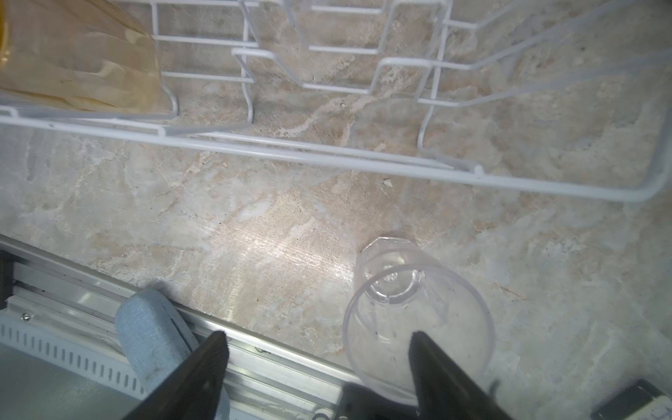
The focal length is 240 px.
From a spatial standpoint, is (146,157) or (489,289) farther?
(146,157)

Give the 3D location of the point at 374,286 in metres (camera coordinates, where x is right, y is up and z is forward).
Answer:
(0.053, -0.069, 0.225)

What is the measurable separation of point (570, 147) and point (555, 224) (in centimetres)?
5.9

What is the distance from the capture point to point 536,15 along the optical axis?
0.18 metres

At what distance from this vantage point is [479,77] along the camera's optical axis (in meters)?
0.19

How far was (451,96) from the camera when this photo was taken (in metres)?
0.19

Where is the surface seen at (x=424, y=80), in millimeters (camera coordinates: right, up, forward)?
(87, 99, 193)

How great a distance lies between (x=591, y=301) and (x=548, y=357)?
0.194 ft

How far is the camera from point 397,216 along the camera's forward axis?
0.21m

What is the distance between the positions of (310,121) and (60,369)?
1.382ft

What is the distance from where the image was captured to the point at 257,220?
0.23 m

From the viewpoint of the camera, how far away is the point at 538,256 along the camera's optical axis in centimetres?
20.3

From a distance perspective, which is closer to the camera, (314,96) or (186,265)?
(314,96)

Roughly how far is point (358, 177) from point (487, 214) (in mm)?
114

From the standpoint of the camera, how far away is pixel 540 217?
0.20 metres

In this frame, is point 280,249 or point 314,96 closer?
point 314,96

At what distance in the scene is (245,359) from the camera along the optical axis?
25.9 centimetres
